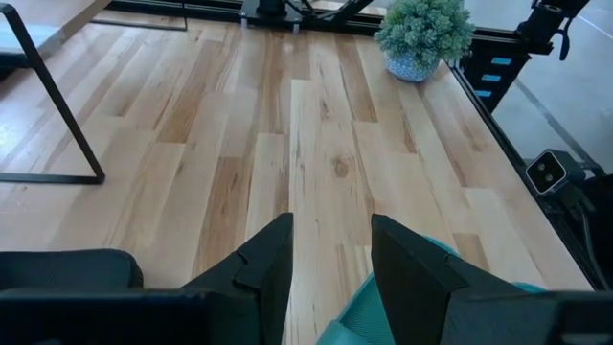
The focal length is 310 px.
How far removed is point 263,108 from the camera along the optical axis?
458 millimetres

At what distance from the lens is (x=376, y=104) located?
500mm

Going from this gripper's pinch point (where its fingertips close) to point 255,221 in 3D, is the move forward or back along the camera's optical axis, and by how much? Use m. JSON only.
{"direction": "forward", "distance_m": 0.216}

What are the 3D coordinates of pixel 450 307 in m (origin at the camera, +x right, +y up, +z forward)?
(0.026, -0.024, 0.057)

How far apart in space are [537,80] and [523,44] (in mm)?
2370

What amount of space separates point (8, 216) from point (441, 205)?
454 mm

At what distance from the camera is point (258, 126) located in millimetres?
429

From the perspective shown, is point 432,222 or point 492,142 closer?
point 432,222

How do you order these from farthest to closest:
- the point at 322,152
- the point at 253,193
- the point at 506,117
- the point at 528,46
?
the point at 506,117, the point at 528,46, the point at 322,152, the point at 253,193

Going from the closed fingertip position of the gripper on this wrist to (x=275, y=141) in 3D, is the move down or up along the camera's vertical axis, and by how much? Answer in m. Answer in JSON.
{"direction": "up", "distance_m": 0.064}

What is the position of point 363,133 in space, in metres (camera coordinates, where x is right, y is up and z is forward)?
(0.078, 0.060, 0.446)

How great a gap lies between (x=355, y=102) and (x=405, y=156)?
0.132m

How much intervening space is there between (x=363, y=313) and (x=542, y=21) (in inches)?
30.48

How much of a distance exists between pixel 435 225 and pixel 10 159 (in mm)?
482

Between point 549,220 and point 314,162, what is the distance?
0.956 ft

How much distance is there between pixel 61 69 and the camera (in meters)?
0.470

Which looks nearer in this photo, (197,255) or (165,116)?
(197,255)

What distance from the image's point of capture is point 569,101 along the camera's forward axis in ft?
7.774

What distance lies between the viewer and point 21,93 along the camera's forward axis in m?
0.421

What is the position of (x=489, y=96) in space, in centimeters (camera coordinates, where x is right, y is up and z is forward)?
(45.8, 20.0, 77.9)

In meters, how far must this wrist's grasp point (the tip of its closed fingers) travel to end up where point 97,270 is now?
0.231

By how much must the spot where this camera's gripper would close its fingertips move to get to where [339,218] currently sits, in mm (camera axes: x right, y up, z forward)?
(23, -29, 230)

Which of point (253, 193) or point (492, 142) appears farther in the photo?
point (492, 142)

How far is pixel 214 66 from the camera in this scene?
20.64 inches

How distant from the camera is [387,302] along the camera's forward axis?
8.9 cm

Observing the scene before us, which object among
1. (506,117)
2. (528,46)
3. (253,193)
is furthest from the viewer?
(506,117)

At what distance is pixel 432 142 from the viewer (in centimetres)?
44.9
